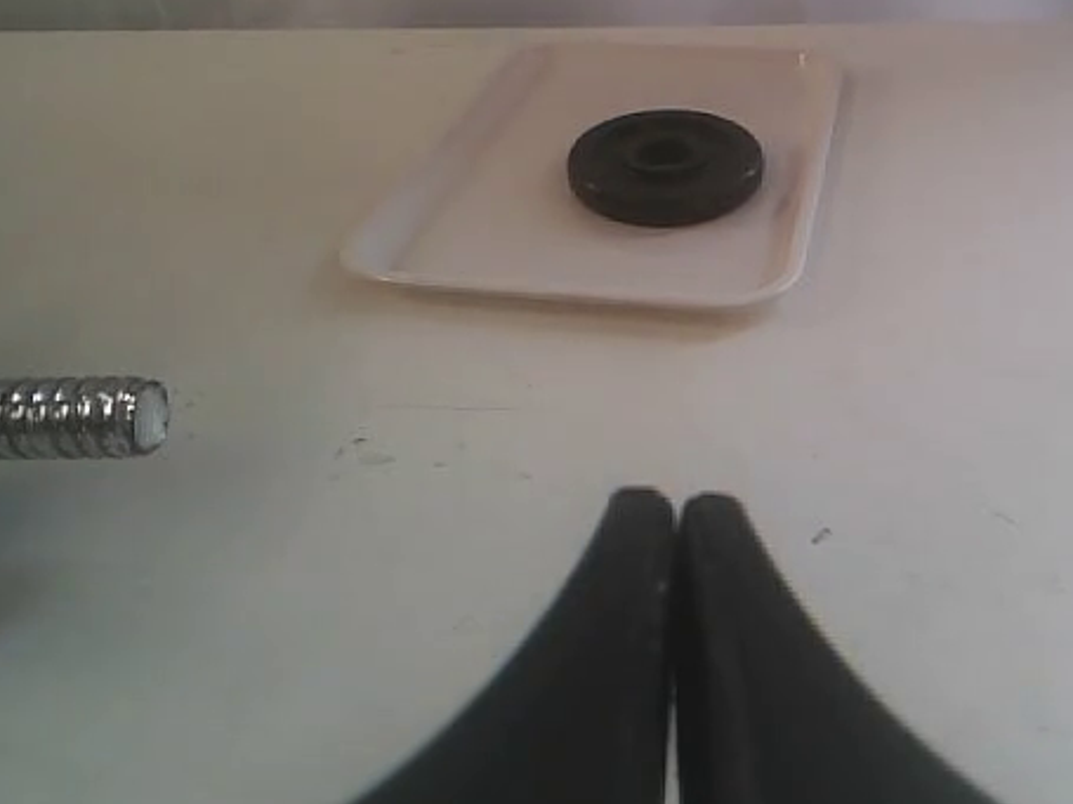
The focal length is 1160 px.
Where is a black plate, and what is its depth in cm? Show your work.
Pixel: (668, 168)
Opposite edges: (567, 168), (765, 168)
Apparent span = 765 - 567 = 198 px
Physical span ~ 9.3 cm
Distance from the camera = focal length * physical span / apparent span = 1160 * 9.3 / 198 = 54.5 cm
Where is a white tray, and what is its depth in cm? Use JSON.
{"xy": [463, 244], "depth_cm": 52.1}
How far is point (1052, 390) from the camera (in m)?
0.415
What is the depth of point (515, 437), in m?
0.410
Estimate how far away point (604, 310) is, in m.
0.472
